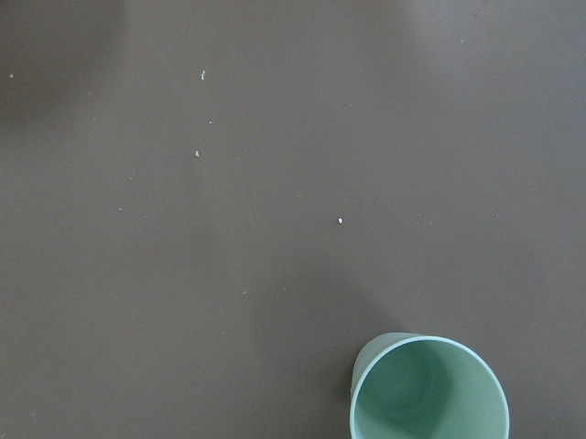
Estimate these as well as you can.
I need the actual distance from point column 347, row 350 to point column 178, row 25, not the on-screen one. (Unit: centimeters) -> approximately 26.8 cm
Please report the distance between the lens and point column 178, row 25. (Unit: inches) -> approximately 12.6 in
